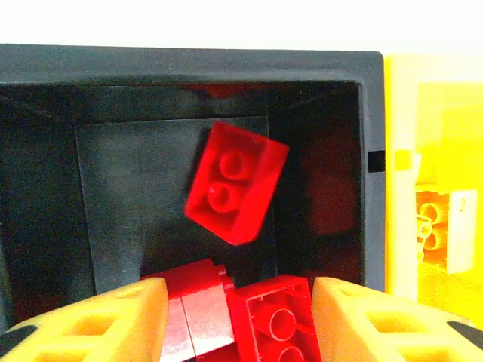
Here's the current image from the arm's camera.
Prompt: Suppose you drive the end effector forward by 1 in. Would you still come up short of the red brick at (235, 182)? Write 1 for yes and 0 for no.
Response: 1

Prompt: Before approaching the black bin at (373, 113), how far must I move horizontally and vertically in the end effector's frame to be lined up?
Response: Right 1.7 in and up 2.0 in.

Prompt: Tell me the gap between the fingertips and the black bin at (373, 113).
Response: About 2.8 in.

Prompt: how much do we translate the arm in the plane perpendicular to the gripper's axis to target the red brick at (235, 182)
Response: Left 0.1 in and up 0.4 in.

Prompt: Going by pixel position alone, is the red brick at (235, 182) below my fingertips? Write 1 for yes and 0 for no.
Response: 0.

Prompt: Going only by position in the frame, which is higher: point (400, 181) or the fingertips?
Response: Point (400, 181).

